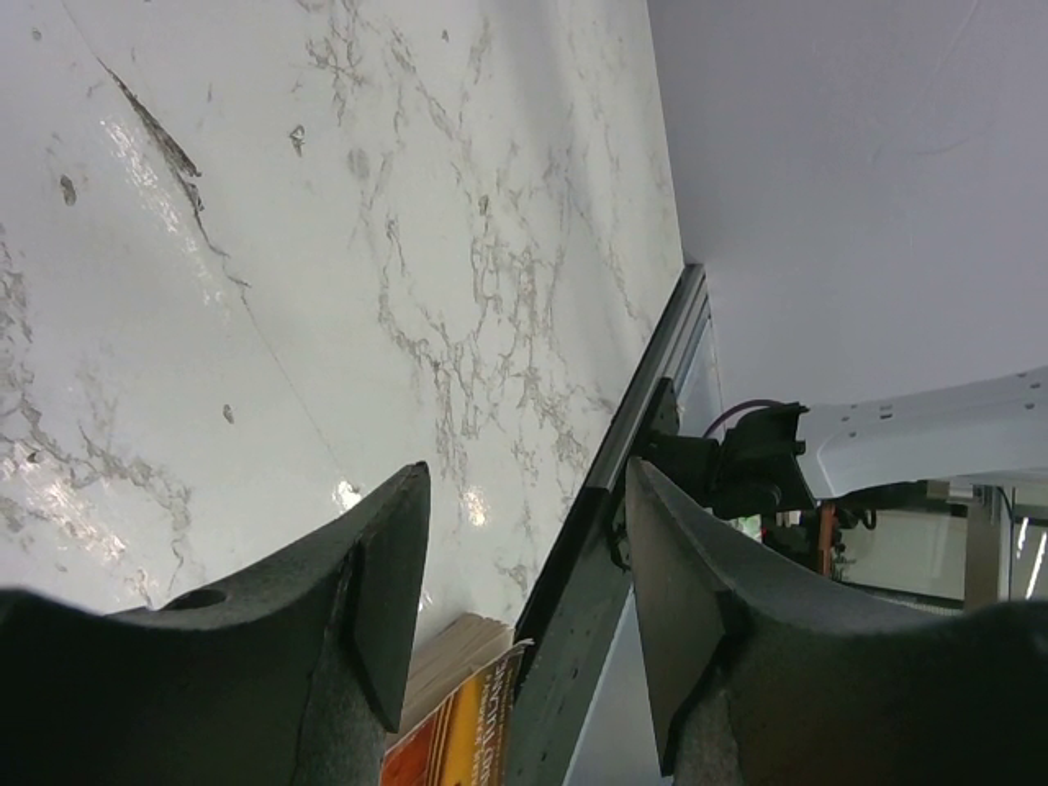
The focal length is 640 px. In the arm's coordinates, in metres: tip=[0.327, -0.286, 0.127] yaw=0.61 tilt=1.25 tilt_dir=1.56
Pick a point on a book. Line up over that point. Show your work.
Book: at (452, 736)
Where the gripper would land: (213, 455)
Gap right in the picture: about 0.106 m
Gap up in the picture: about -0.136 m
Picture right, in the arm's axes = (cos(yaw), sin(yaw)) = (cos(0.61), sin(0.61)) = (0.820, 0.573)
Picture up, in the arm's axes = (-sin(yaw), cos(yaw)) = (-0.573, 0.820)
Move = gap right * picture right + gap up * picture up = 0.106 * (0.820, 0.573) + (-0.136) * (-0.573, 0.820) = (0.165, -0.051) m
New position = tip + move = (0.327, -0.286) + (0.165, -0.051) = (0.492, -0.337) m
Length of the move = sqrt(0.165^2 + (-0.051)^2) = 0.173 m
Lined up before moving (within 0.02 m)? 0.173 >= 0.02, so no
